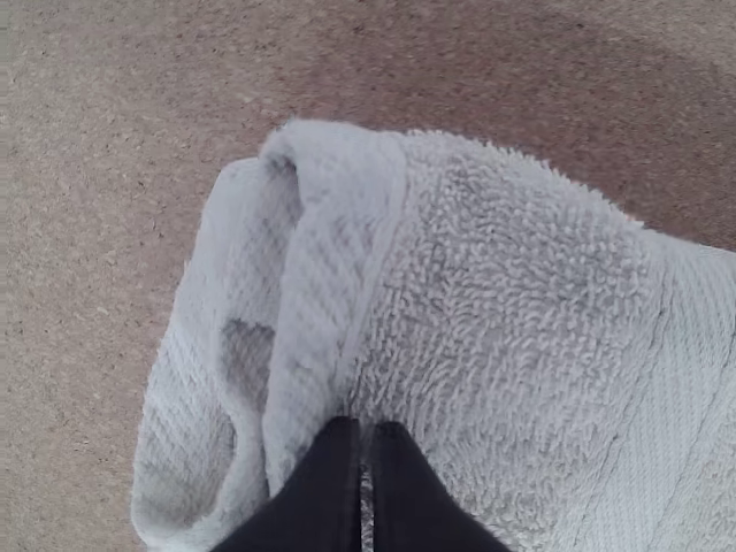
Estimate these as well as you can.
Query: How far does the towel seen at [495, 289] lie from the point of view of this shot, in mm? Just the number.
Result: 116
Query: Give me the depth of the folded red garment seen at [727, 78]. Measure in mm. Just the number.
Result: no folded red garment in this image
